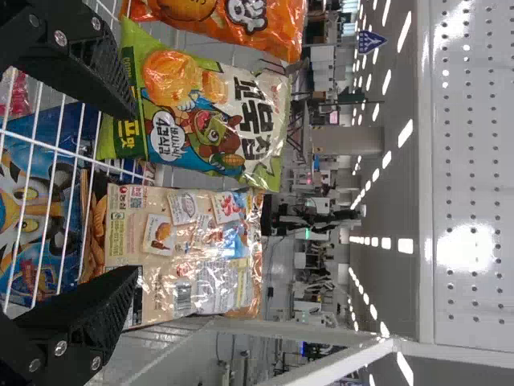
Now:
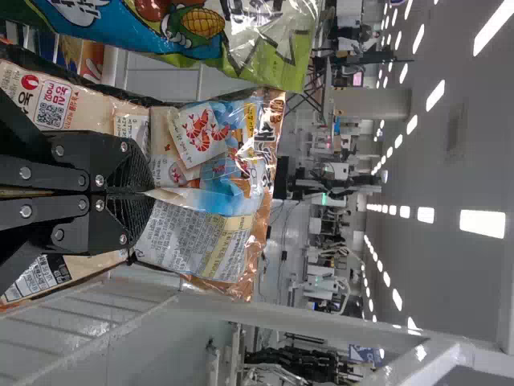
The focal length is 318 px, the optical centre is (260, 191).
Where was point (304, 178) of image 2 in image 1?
[287, 214]
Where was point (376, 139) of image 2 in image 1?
[354, 173]
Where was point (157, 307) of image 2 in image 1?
[202, 327]
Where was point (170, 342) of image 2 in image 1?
out of view
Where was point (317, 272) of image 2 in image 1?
[304, 307]
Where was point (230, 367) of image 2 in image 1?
out of view
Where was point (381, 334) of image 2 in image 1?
[346, 336]
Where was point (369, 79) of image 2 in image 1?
[345, 116]
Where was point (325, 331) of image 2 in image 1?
[311, 337]
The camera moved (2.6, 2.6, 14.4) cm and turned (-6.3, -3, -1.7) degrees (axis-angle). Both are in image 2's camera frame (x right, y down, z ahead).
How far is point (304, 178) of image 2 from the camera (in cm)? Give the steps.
Match in image 1: (287, 214)
Lens distortion: small
With the camera's turn undone = (287, 214) rotated by (6.3, 3, 1.7) degrees = (304, 180)
Parallax in y = 180 - 178 = 2 px, too small to triangulate
Depth ~ 447.0 cm
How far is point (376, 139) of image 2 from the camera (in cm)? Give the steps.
Match in image 1: (354, 173)
Lens distortion: small
With the camera's turn undone = (354, 173) rotated by (6.3, 3, 1.7) degrees = (375, 140)
Parallax in x = 375 - 376 = -1 px, too small to triangulate
Depth ~ 585.4 cm
